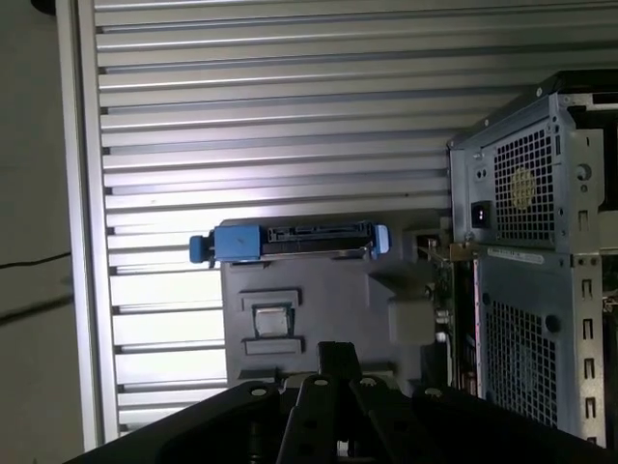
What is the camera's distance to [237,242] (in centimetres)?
22.0

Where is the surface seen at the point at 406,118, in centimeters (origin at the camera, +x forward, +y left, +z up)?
(37.9, -9.6, 11.8)

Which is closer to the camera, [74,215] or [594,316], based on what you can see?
[594,316]

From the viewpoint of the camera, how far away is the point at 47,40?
1156 mm

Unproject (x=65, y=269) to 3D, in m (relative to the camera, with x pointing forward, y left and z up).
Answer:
(1.162, 0.751, -0.100)

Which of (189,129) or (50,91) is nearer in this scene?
(189,129)

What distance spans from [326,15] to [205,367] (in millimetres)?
371

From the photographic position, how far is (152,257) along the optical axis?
1.241 feet

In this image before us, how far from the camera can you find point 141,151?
0.377m

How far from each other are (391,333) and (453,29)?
1.037 ft

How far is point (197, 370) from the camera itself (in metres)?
0.380

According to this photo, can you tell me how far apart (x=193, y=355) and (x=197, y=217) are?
0.137 metres

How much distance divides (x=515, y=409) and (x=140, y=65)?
1.457ft

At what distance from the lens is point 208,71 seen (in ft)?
1.236

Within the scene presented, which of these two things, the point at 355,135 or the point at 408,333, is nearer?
the point at 408,333

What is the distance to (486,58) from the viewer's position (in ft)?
1.243

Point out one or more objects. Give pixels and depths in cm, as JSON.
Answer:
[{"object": "case", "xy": [521, 193], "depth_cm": 27.6}, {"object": "tray", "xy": [386, 280], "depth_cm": 37.5}]

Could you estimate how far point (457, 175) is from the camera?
37.0 cm
